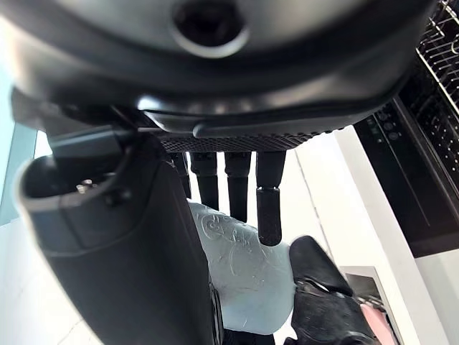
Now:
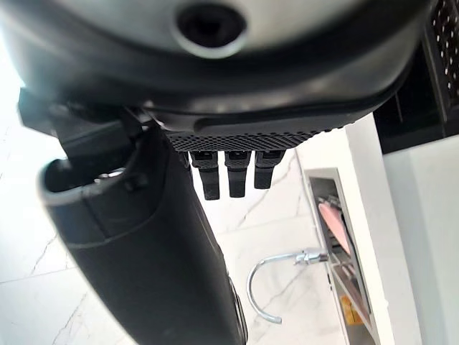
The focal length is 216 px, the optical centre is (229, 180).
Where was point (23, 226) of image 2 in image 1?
hidden
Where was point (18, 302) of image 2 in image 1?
out of view
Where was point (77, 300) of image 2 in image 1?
out of view
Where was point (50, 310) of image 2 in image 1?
out of view
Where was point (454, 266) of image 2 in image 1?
out of view
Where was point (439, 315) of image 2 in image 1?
out of view
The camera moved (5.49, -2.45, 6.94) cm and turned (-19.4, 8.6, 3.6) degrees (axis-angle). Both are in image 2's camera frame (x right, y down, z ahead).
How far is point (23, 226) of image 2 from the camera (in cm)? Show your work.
In image 1: hidden, so can't triangulate
Depth: about 68.7 cm
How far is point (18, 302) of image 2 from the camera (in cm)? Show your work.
In image 1: out of view, so can't triangulate
Depth: about 69.6 cm
